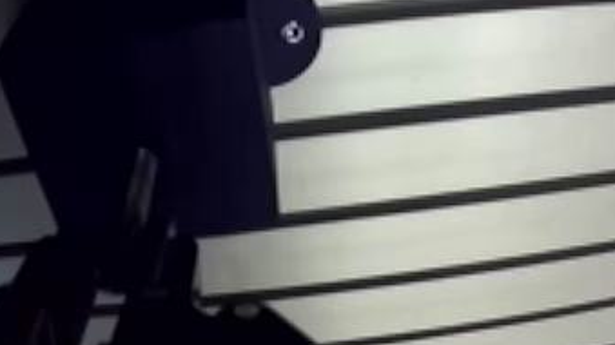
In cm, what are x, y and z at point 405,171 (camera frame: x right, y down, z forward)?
(4.4, 0.0, 30.9)

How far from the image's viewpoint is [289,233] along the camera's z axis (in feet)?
1.073

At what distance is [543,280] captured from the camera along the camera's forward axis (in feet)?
1.201

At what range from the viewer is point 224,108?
0.199 m

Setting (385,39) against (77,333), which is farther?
(385,39)

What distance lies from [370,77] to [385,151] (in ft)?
0.126

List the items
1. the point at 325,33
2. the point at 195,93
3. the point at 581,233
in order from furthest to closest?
the point at 581,233 > the point at 325,33 > the point at 195,93

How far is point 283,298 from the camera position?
1.172ft

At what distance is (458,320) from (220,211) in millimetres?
206

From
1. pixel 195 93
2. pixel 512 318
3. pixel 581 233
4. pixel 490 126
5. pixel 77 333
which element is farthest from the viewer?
pixel 512 318

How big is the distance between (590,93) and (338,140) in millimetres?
117

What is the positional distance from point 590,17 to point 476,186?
0.095m

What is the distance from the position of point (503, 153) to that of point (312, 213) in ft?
0.305

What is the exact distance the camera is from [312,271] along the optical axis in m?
0.344

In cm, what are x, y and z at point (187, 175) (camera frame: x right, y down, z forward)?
(-3.7, 0.1, 21.3)

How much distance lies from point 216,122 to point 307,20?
6.8cm

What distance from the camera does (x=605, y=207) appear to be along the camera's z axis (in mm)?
336

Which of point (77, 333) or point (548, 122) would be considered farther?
point (548, 122)

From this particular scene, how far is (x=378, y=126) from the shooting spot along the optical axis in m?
0.295

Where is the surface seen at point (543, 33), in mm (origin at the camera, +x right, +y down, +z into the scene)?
(98, -57, 271)

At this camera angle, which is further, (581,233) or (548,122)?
(581,233)

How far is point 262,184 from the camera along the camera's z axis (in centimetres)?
21.6

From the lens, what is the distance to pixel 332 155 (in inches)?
11.84
